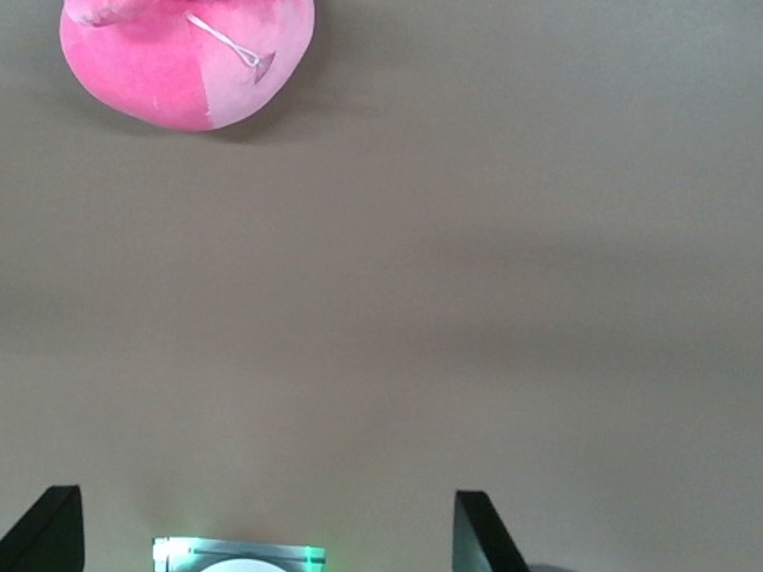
lateral correction for the toy at (188,15):
left
the toy at (188,15) offset from the jaw tips along pointing direction:
24.9 centimetres
vertical aim offset for the toy at (188,15), gripper frame:
19.3 centimetres up
